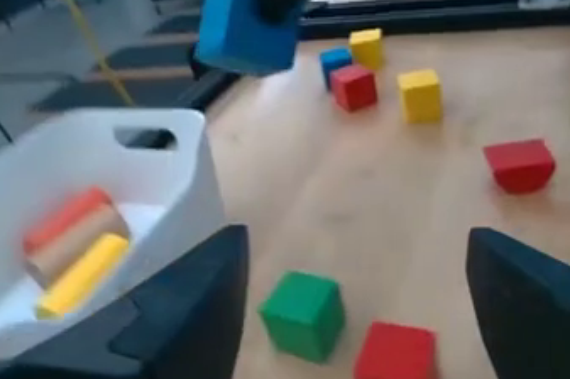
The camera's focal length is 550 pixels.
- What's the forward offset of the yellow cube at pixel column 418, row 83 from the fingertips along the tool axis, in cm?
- 33.6 cm
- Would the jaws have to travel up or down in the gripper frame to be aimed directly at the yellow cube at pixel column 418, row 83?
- down
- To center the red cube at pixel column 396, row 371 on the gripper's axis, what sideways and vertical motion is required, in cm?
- right by 2.4 cm / down by 10.0 cm
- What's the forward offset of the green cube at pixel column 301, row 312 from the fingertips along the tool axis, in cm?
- 12.5 cm
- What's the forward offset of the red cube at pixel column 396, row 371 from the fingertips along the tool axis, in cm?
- 8.3 cm
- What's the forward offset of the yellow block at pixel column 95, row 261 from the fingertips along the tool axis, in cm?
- 18.5 cm
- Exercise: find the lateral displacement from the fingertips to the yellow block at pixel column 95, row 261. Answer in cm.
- left by 13.8 cm
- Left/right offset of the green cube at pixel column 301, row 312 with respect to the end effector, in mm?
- left by 15 mm
